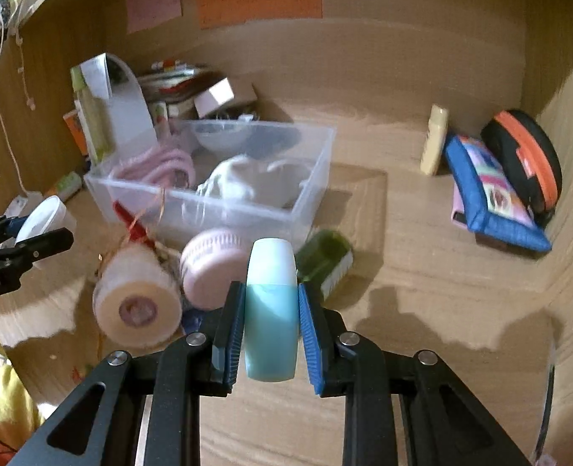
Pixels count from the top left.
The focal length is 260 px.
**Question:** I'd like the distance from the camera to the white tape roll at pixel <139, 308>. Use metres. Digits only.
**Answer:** 0.153

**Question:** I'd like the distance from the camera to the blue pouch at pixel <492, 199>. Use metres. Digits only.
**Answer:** 0.196

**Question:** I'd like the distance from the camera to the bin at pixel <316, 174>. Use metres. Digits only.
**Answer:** 0.206

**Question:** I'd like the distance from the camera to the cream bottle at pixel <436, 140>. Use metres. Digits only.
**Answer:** 0.290

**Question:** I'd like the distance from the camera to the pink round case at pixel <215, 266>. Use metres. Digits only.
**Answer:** 0.161

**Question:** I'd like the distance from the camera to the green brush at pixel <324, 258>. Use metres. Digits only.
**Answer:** 0.191

